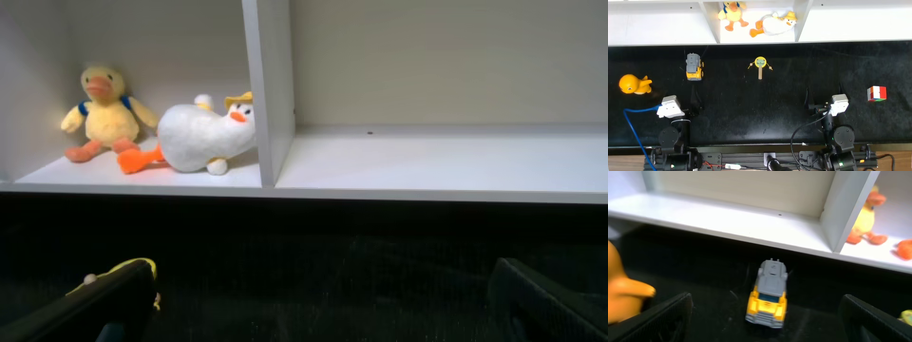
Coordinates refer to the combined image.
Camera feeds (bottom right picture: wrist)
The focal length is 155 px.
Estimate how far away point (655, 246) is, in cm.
39.8
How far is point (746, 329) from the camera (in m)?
0.242
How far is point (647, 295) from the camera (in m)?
0.212
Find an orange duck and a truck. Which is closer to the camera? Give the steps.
Orange duck: at (622, 291), depth ≈ 18.8 cm
Truck: at (768, 295), depth ≈ 22.8 cm
Depths: 18.8 < 22.8
Answer: orange duck
